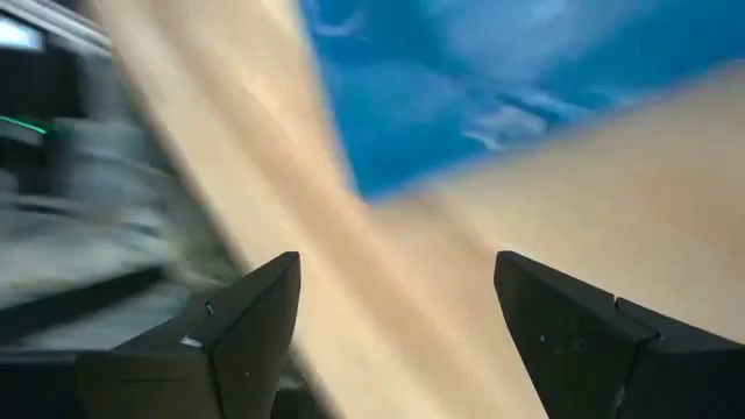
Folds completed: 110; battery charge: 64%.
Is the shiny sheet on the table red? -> No, it's blue.
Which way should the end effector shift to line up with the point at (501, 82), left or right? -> right
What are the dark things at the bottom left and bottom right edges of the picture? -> They are the two black fingers of a gripper.
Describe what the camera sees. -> The view is blurry and looks down at a light wood-coloured surface with a glossy item lying on it near the top. Two gripper fingers reach in from the bottom, and past the edge of the surface on the left is a cluttered, out-of-focus background.
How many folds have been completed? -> 110 folds
